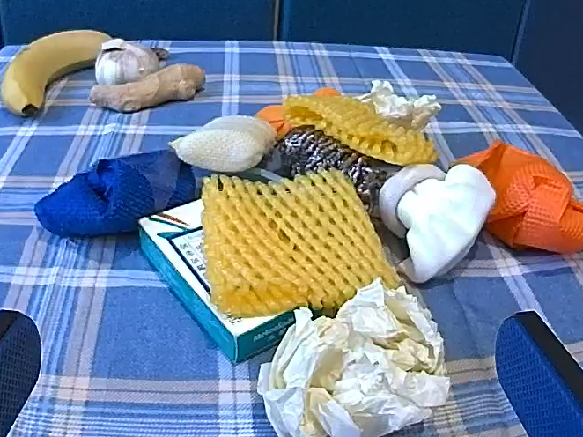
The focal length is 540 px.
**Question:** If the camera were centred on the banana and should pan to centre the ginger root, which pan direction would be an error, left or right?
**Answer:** left

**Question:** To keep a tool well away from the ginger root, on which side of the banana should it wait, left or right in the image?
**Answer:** left

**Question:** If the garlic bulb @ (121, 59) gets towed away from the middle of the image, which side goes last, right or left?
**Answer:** right

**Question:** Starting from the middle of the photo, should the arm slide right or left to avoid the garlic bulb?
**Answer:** right

